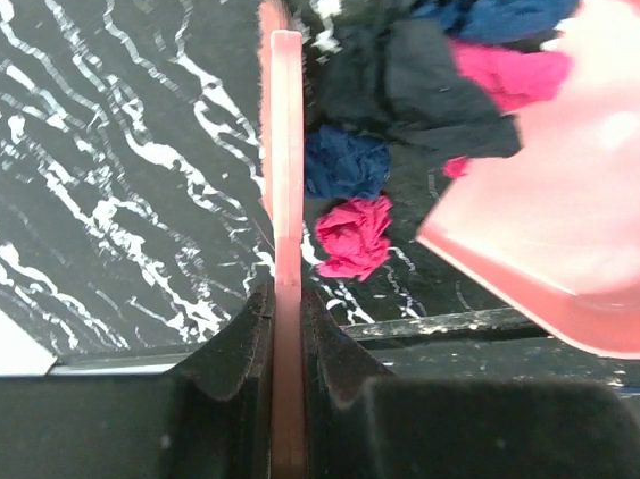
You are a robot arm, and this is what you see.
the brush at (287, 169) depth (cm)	13
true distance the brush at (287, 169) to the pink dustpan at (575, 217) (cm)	17
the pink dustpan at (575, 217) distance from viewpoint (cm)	23
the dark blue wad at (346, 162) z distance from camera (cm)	23
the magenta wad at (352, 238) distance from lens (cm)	25
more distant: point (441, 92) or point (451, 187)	point (451, 187)
